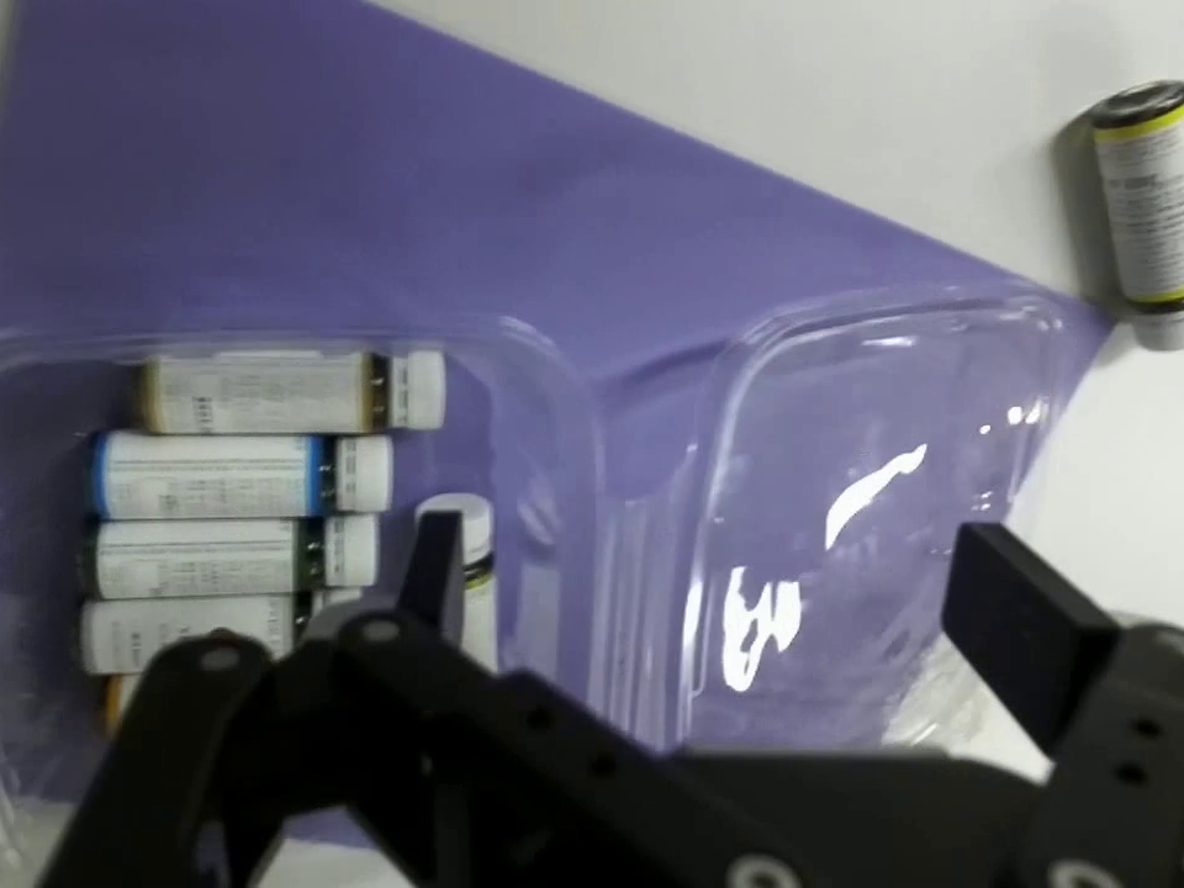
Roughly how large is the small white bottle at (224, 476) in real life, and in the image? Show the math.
Real size ≈ 7.5 cm
Endpoints: (90, 476), (391, 476)
Apparent size = 391 - 90 = 301 px
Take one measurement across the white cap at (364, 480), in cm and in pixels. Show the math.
Real size ≈ 2.1 cm
Endpoints: (364, 437), (364, 512)
Apparent size = 512 - 437 = 75 px
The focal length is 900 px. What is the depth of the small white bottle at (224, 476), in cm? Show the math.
Depth = focal length · real size / apparent size = 900 · 7.5 / 301 = 22.4 cm
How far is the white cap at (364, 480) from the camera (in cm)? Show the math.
Depth = focal length · real size / apparent size = 900 · 2.1 / 75 = 25.2 cm
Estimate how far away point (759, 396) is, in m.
0.280
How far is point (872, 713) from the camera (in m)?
0.334
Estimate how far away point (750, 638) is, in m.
0.312
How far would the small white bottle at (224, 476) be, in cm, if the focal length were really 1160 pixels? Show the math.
Depth = focal length · real size / apparent size = 1160 · 7.5 / 301 = 28.9 cm
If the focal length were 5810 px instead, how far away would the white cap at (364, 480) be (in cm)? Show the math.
Depth = focal length · real size / apparent size = 5810 · 2.1 / 75 = 162.7 cm
